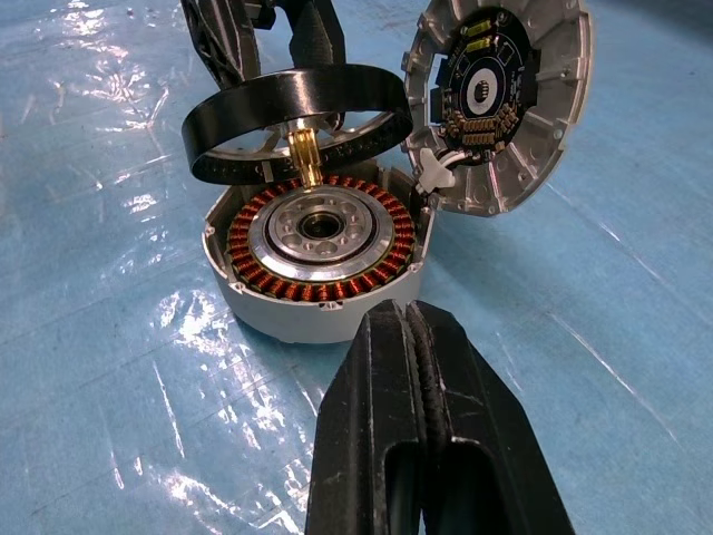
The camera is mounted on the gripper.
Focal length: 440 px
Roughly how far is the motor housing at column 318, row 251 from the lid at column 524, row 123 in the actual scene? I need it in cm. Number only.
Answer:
8.5
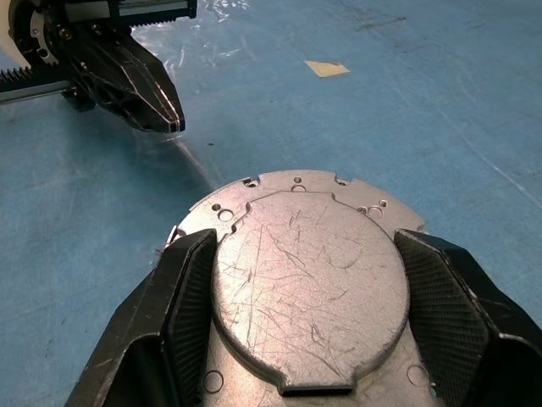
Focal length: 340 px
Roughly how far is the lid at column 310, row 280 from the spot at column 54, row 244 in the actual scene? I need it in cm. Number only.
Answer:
13.7
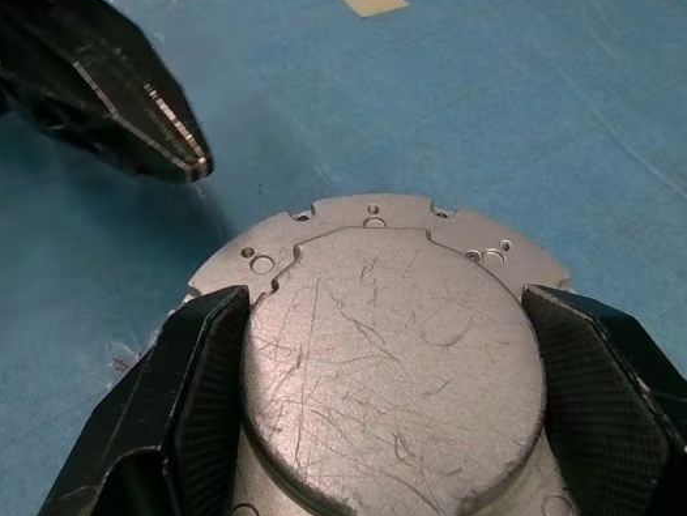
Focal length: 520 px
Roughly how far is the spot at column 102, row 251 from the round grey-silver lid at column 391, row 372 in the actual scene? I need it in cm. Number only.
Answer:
10.9
